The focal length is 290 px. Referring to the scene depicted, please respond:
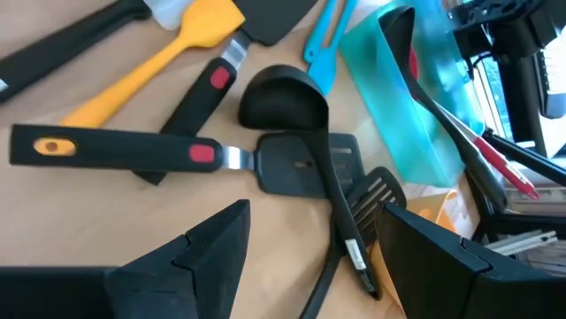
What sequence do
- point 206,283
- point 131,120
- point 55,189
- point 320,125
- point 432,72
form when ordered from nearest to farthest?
point 206,283
point 55,189
point 131,120
point 320,125
point 432,72

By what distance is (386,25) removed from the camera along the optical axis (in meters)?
0.340

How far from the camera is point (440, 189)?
0.496m

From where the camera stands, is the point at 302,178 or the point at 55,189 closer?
the point at 55,189

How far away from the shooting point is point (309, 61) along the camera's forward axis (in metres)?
0.338

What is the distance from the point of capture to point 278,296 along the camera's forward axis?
11.33 inches

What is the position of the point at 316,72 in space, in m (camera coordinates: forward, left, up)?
(0.342, -0.036, 0.108)

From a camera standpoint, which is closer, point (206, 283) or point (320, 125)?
point (206, 283)

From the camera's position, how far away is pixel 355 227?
322 millimetres

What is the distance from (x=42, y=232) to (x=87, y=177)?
43 millimetres

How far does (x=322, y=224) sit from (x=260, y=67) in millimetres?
187

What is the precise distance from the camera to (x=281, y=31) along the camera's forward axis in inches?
11.88

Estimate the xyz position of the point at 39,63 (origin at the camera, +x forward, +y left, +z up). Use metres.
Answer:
(0.186, 0.162, 0.065)

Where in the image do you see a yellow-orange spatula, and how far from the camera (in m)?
[169,53], 0.237 m

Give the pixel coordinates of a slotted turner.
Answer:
(376, 199)

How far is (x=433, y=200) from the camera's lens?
35.3 centimetres

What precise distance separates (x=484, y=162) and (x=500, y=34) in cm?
19.7

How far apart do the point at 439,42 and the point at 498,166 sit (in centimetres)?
22.1

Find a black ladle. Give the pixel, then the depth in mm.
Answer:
(287, 102), 261 mm

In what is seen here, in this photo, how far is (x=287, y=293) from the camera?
0.296 meters
